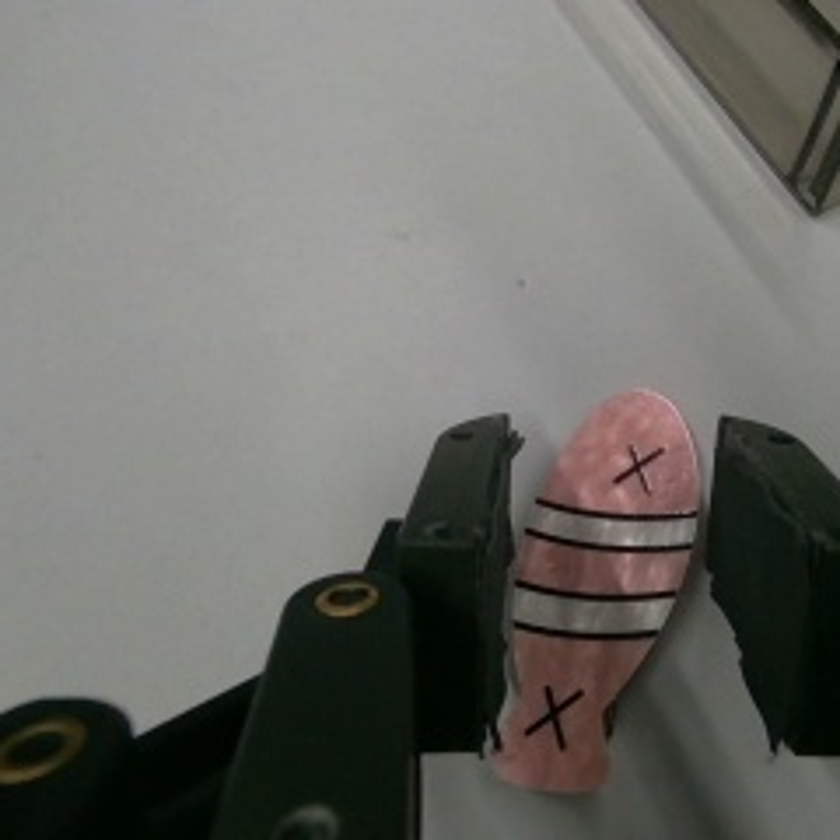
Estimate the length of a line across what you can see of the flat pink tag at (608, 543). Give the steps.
True span ≈ 5.2 cm
Edge pixels: (508, 782), (668, 401)
Apparent span = √((668 − 508)² + (782 − 401)²) = 413 px
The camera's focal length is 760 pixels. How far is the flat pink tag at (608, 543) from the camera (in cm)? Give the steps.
Distance from the camera = focal length × true span ÷ apparent span = 760 × 5.2 ÷ 413 = 9.6 cm
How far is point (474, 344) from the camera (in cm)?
12.4
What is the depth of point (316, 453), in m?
0.12
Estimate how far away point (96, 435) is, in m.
0.12
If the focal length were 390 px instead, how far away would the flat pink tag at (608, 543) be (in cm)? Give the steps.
Distance from the camera = focal length × true span ÷ apparent span = 390 × 5.2 ÷ 413 = 4.9 cm
